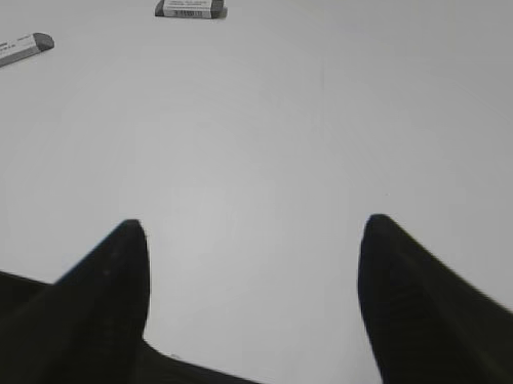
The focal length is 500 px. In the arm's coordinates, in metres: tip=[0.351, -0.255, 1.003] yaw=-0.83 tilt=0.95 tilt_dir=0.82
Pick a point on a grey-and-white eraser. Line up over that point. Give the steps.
Grey-and-white eraser: at (29, 45)
Where the gripper would land: (288, 368)
Error right in the image ~ -0.214 m
Error up in the image ~ 0.264 m
Image right, in the arm's axes = (cos(yaw), sin(yaw)) = (cos(-0.83), sin(-0.83)) = (0.675, -0.738)
Image up, in the arm's axes = (-sin(yaw), cos(yaw)) = (0.738, 0.675)
Move = error right * image right + error up * image up = -0.214 * (0.675, -0.738) + 0.264 * (0.738, 0.675) = (0.050, 0.336) m
Target = tip + move = (0.351, -0.255) + (0.050, 0.336) = (0.401, 0.081) m
Distance to move = sqrt(0.050**2 + 0.336**2) = 0.340 m
Lined up already (within 0.02 m)? 0.340 >= 0.02, so no
